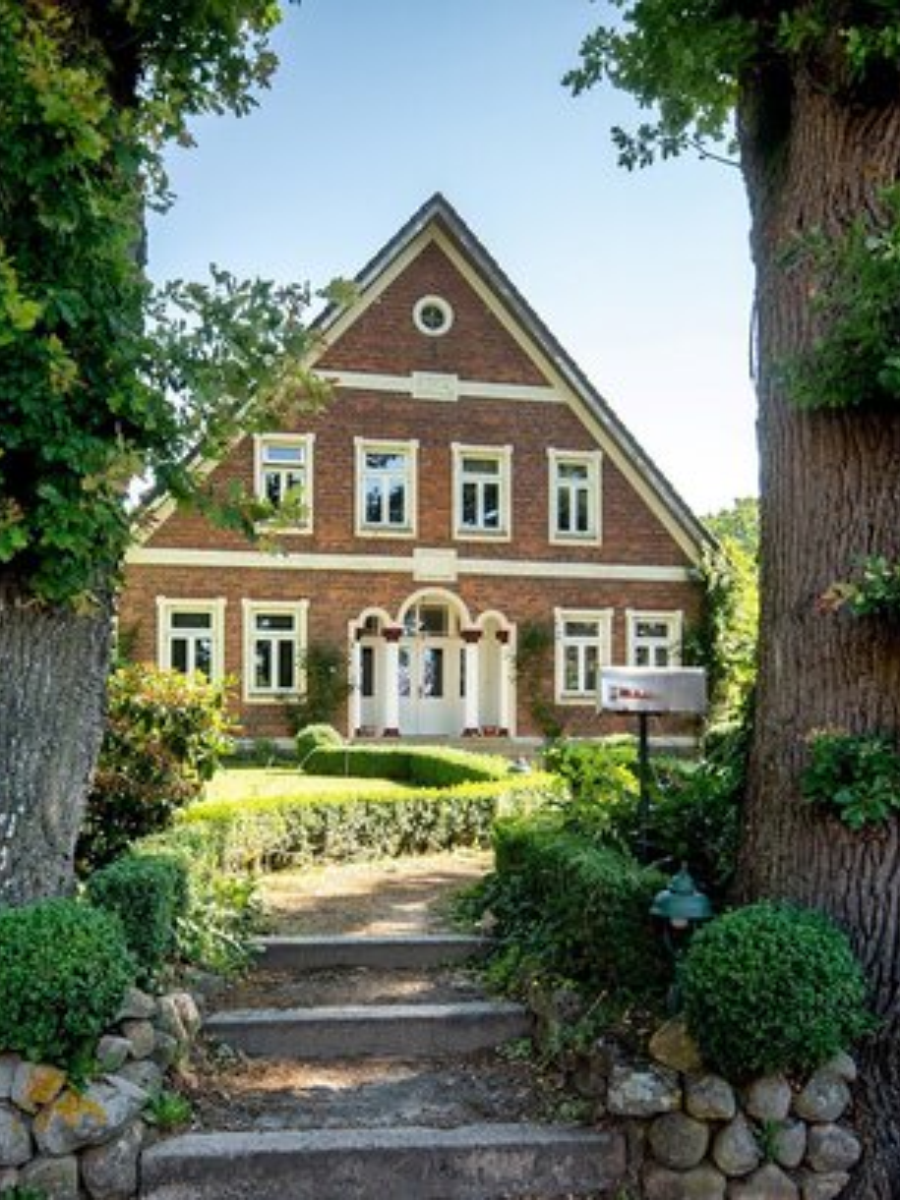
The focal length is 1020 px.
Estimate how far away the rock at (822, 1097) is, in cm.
368.8
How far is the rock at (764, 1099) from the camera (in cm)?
368.9
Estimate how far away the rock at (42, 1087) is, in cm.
365.2
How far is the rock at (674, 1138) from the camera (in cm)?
373.8
